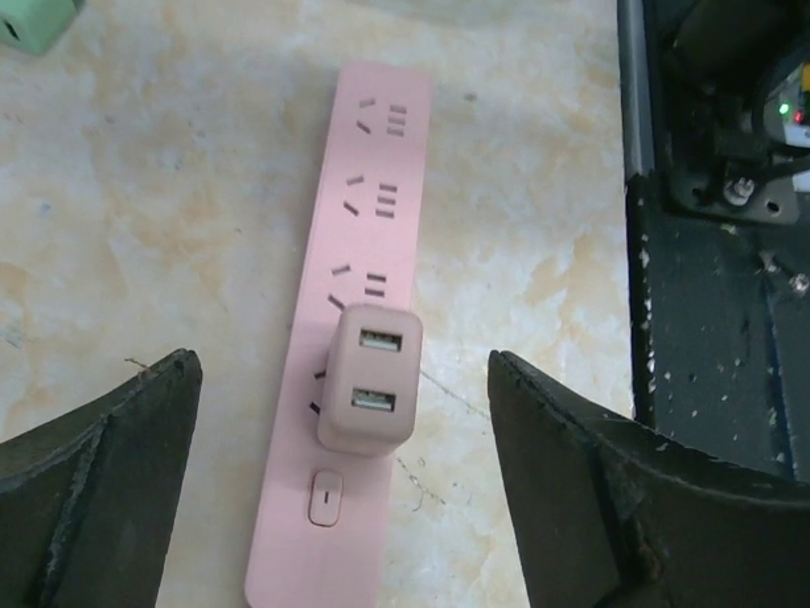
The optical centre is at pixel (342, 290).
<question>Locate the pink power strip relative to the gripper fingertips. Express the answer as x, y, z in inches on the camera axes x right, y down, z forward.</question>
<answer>[-0.4, 2.8, 1.5]</answer>
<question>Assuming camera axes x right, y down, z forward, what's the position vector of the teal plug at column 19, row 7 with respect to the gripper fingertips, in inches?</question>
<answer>[-5.7, -5.8, 4.1]</answer>
